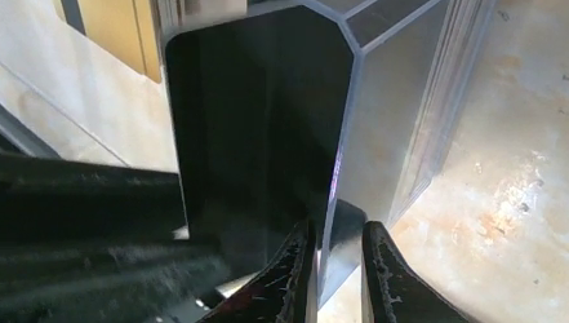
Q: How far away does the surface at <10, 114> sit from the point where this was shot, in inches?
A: 19.8
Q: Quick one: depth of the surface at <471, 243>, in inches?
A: 7.4
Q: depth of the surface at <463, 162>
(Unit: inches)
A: 6.7
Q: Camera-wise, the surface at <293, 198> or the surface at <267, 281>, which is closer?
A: surface at <267, 281>
